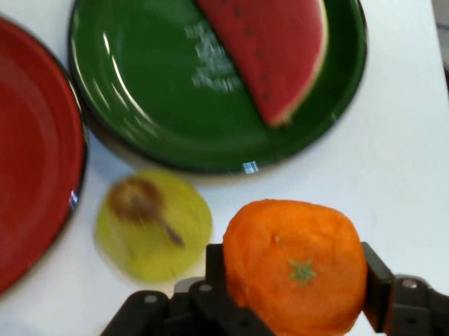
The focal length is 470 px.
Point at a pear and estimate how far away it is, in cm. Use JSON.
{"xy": [153, 220], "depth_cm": 26.4}
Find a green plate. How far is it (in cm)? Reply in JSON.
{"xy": [159, 83], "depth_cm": 37.0}
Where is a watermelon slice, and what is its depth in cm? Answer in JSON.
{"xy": [274, 39], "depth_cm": 34.9}
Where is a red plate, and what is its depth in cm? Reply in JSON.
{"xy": [19, 147], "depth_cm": 35.0}
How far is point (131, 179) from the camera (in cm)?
26.7
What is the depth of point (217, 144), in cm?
36.0
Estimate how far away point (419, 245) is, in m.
0.350
